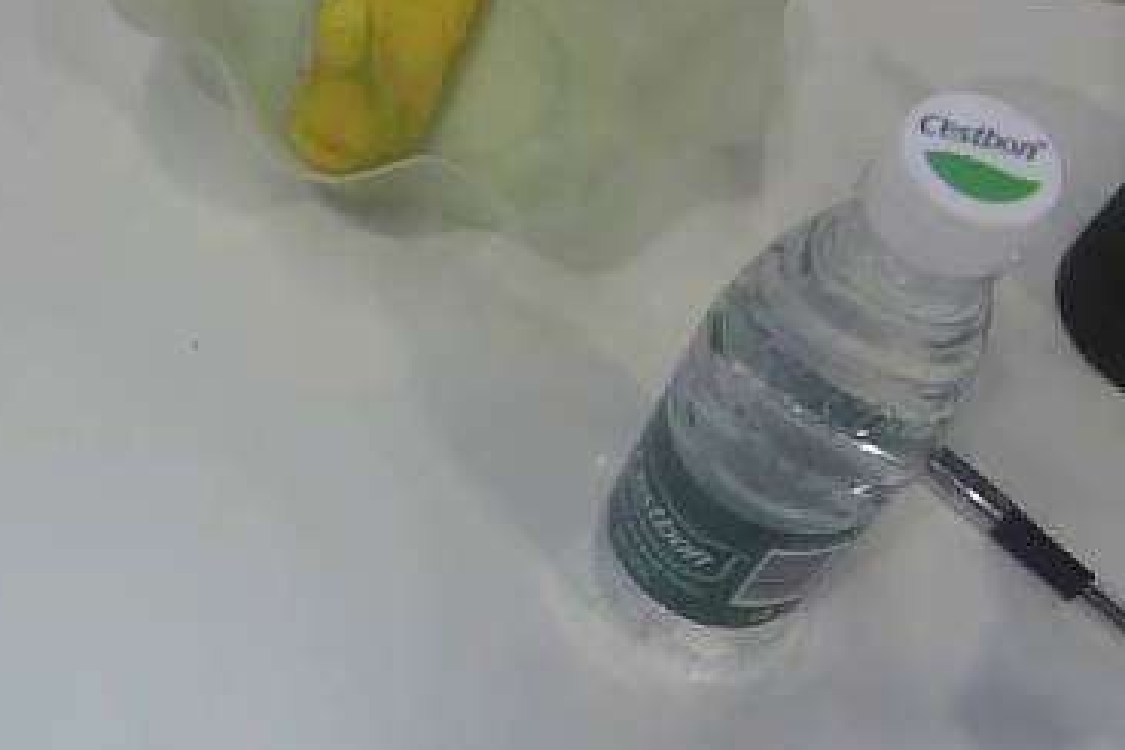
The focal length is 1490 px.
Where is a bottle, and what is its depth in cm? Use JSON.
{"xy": [824, 373], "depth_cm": 31.0}
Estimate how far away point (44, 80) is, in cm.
48.5
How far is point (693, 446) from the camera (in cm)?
34.4
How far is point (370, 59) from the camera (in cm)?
40.0
